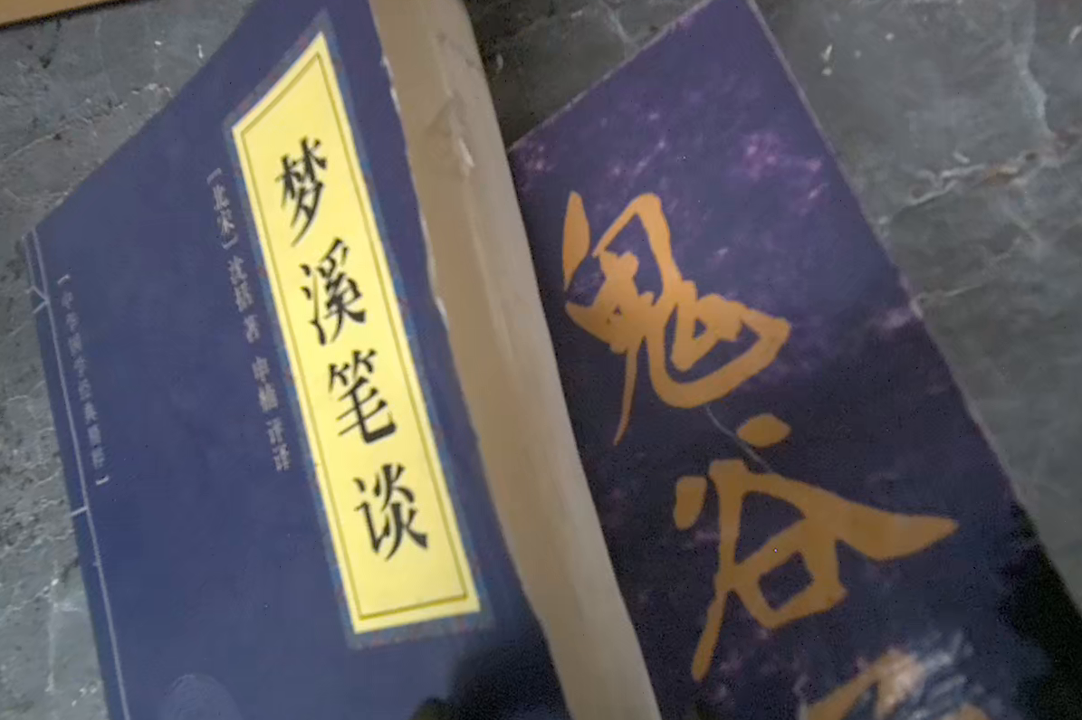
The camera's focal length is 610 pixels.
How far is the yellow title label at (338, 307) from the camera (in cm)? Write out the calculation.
True size ≈ 9.3 cm
Edge pixels: (281, 78), (417, 623)
Size in the image = √((417 − 281)² + (623 − 78)²) = 562 px
Distance from the camera = focal length × true size ÷ size in the image = 610 × 9.3 ÷ 562 = 10.1 cm
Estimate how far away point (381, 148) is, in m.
0.098
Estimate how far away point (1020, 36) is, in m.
0.120
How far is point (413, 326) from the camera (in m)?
0.097
